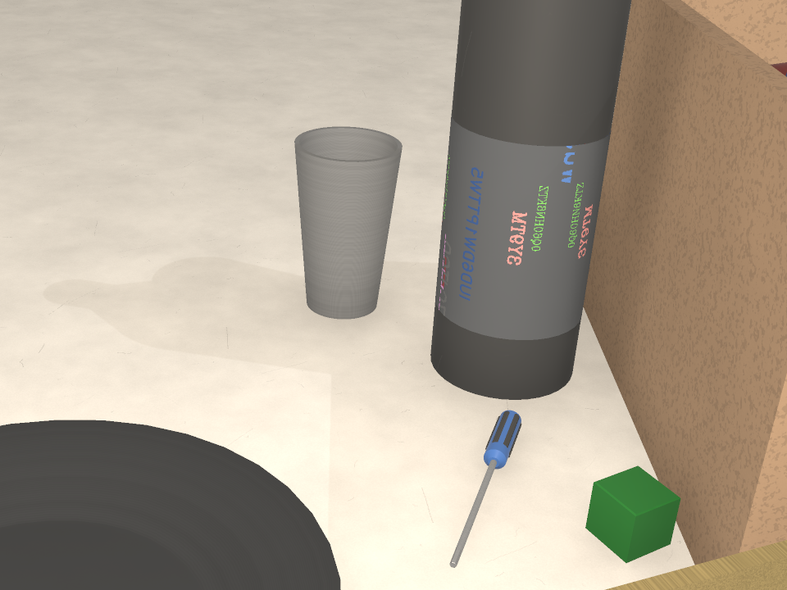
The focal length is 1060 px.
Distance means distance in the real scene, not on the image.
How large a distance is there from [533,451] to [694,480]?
9.7 cm

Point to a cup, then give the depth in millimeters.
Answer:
(345, 215), 652 millimeters

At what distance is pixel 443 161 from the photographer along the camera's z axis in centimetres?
97.8

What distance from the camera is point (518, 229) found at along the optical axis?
1.864ft

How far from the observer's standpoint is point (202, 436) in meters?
0.57

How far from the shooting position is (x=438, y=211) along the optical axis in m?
0.87

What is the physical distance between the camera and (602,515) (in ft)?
1.65

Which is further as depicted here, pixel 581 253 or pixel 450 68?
pixel 450 68

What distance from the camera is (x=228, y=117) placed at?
1057 mm

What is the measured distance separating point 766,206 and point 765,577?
0.481 ft

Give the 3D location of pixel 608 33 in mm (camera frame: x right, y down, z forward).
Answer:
(108, -131, 531)

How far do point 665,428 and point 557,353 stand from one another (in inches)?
3.45

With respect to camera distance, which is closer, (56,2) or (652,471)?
(652,471)

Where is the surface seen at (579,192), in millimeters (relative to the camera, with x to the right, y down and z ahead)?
(99, -55, 566)

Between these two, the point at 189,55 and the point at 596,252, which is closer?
the point at 596,252

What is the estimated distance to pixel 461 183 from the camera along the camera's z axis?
22.76 inches

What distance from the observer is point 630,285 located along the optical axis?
2.025 ft

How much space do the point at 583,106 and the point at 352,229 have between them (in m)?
0.18
